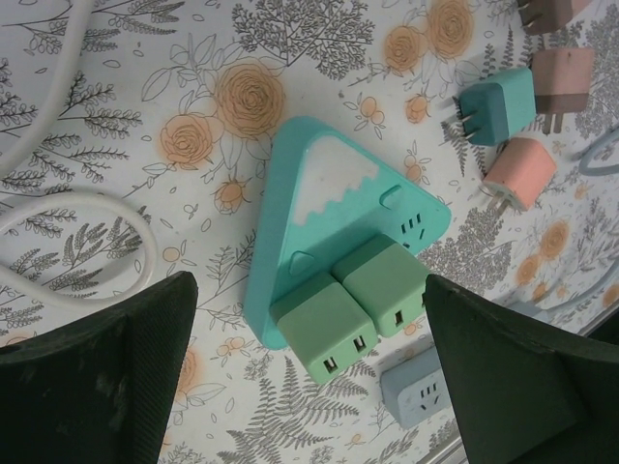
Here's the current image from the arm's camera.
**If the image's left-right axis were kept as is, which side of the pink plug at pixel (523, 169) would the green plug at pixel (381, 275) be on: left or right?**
left

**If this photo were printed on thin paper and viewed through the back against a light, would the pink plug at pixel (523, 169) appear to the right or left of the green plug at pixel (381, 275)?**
left

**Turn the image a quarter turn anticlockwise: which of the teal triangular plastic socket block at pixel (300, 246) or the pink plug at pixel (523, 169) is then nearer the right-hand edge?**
the teal triangular plastic socket block

